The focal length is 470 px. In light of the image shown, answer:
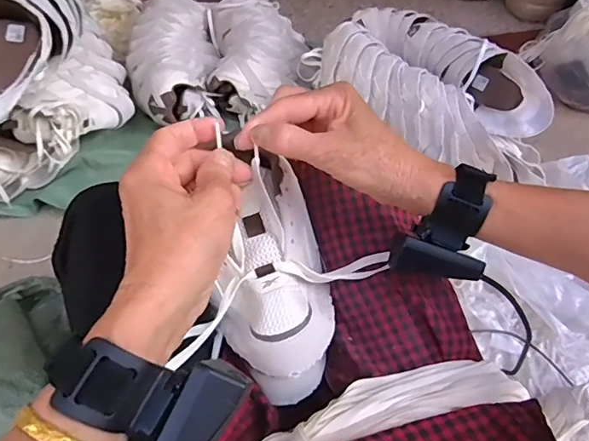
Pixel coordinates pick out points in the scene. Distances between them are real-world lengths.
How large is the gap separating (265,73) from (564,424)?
2.671ft

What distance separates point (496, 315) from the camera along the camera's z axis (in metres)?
0.826

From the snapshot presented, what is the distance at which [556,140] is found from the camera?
108.4 centimetres

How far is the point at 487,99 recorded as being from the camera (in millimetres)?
890

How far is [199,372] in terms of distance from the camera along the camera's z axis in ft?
0.871

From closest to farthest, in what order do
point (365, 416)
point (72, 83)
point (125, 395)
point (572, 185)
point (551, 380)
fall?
point (125, 395), point (365, 416), point (551, 380), point (72, 83), point (572, 185)

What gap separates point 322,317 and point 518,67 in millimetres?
686

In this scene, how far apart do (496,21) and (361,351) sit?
1.321 m

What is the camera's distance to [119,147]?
1.002 metres

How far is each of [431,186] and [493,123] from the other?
2.204 feet

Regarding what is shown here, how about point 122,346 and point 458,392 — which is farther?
point 458,392

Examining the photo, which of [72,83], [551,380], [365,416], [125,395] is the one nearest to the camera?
[125,395]

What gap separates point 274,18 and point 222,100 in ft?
0.921

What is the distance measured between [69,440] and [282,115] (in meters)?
0.223

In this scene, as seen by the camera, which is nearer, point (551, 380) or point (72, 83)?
point (551, 380)

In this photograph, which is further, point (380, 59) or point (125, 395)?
point (380, 59)

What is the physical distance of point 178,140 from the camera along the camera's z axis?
1.102 feet

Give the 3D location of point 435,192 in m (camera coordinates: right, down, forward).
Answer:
(0.099, -0.020, 0.322)

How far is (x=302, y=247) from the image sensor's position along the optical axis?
418 millimetres

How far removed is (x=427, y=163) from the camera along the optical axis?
330 mm

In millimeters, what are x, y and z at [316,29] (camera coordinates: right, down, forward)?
(65, -538, 1303)

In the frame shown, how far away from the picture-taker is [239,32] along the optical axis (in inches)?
41.61

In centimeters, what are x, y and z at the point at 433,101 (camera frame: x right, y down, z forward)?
(24.4, -20.8, 79.4)
